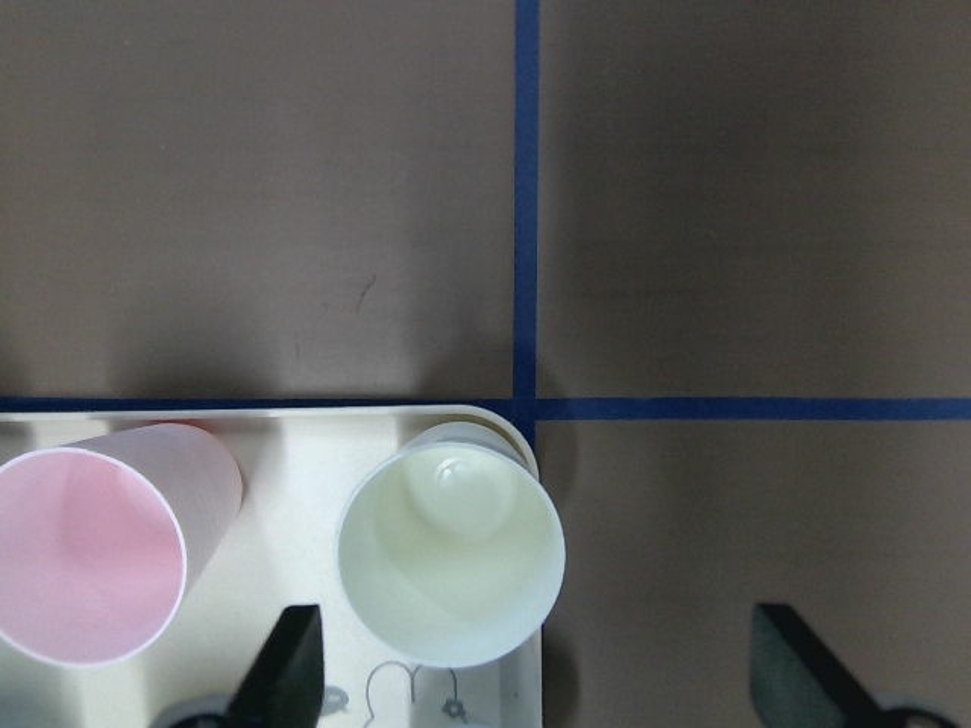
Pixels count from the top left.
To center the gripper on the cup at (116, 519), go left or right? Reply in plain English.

In the photo, the cup at (116, 519) is found to the left of the gripper.

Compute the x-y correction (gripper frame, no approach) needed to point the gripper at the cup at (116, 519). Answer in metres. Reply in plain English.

In the end effector's frame, pointing the fingers straight at the cup at (116, 519) calls for a shift of 0.170 metres left and 0.022 metres down.

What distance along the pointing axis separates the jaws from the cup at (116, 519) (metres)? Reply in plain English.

The axial distance from the jaws to the cup at (116, 519) is 0.131 metres.

